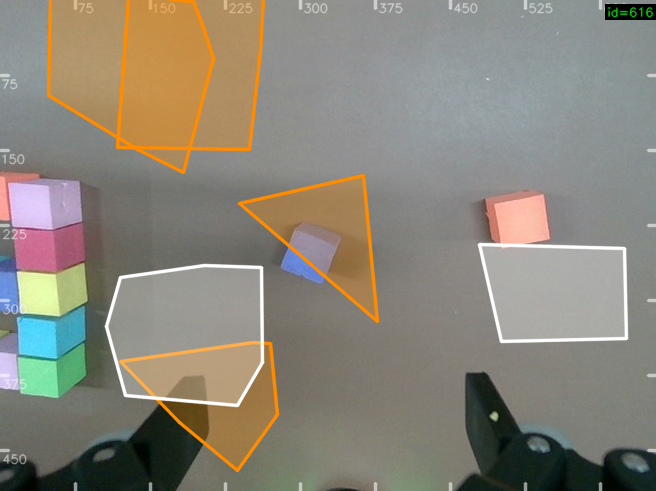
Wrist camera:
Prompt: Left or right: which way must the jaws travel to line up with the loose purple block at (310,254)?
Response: left

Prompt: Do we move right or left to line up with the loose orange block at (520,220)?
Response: right

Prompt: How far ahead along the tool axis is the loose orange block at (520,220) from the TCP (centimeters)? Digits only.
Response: 39.1

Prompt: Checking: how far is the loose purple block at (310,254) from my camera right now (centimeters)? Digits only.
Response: 58.3

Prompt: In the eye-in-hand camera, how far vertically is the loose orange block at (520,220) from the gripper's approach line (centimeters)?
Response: up 1.5

